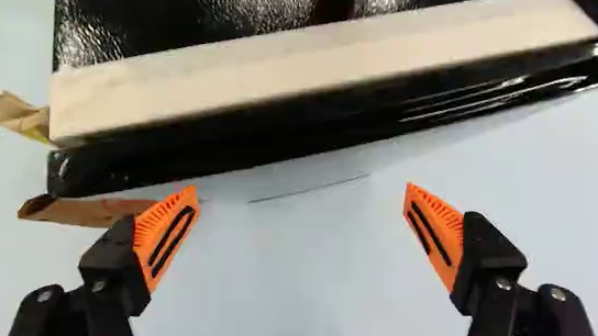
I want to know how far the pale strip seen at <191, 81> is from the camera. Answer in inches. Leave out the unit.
7.4
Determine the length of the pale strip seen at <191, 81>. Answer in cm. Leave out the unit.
42.0
